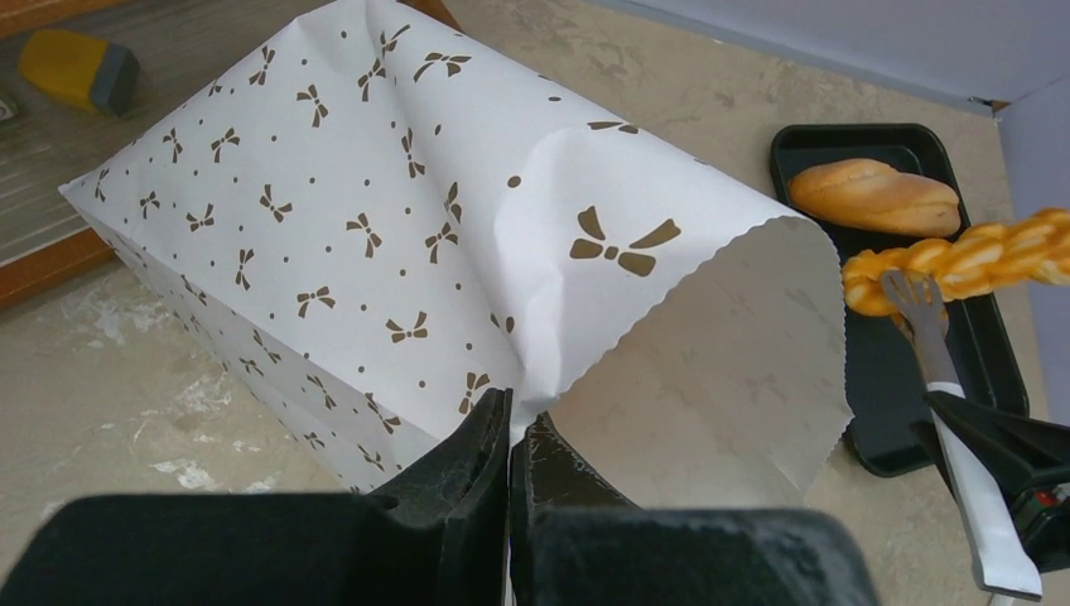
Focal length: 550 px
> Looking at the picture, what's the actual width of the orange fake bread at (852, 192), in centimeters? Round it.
6 cm
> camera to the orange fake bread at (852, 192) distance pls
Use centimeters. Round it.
51 cm
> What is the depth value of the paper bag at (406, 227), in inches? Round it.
8 in
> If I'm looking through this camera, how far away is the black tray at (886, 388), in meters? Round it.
0.53 m
